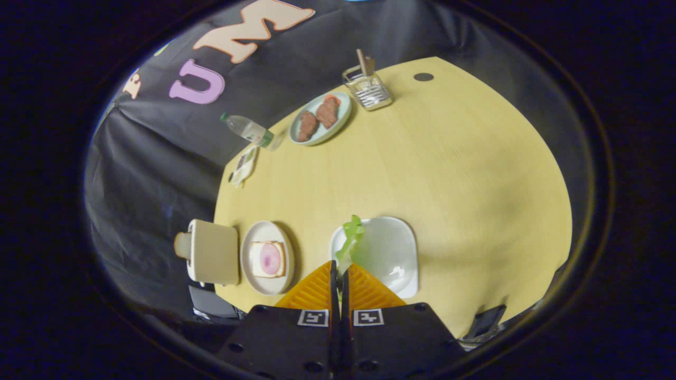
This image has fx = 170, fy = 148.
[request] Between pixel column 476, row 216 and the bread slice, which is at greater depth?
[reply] bread slice
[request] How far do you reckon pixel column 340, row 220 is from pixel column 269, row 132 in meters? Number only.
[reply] 0.419
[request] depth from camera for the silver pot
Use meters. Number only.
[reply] Not in this picture.
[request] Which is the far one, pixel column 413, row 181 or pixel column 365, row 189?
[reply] pixel column 365, row 189
